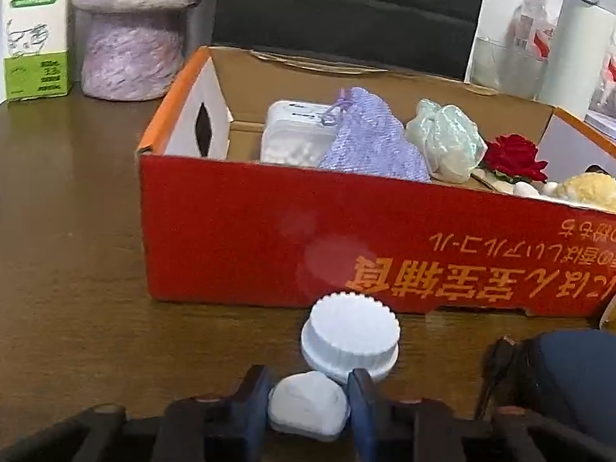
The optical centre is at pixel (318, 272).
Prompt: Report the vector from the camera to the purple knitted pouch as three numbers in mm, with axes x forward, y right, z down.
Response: [277, 37, -76]

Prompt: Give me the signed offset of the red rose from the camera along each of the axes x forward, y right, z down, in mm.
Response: [349, 162, -86]

